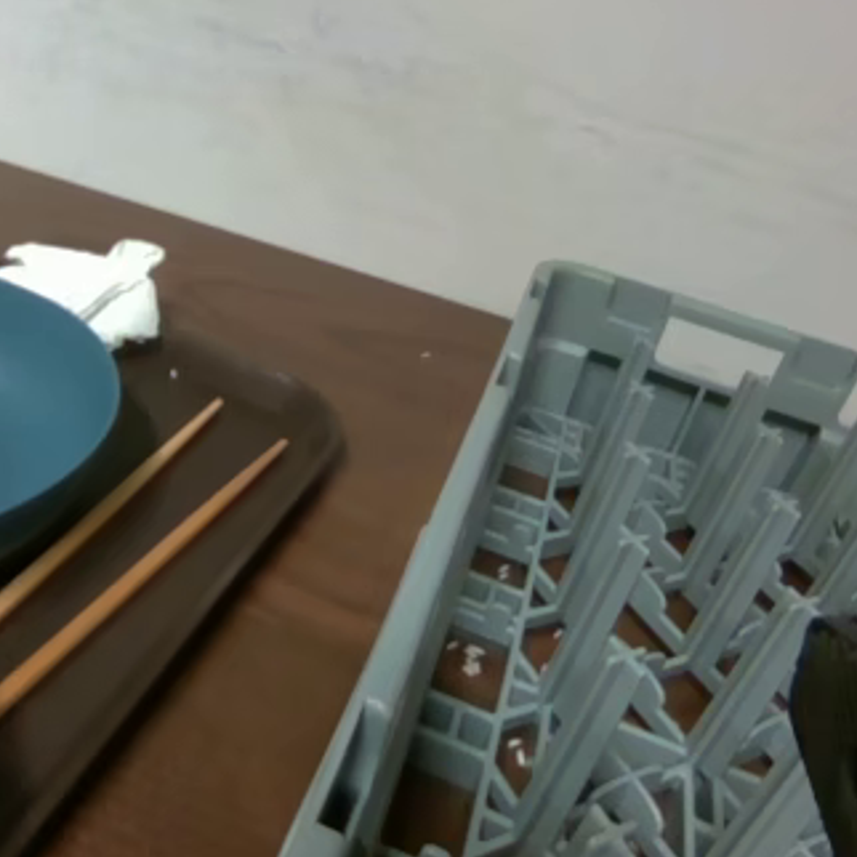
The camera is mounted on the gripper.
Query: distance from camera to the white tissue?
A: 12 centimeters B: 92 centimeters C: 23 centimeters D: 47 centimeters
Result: D
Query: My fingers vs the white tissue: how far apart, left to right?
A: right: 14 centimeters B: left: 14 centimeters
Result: B
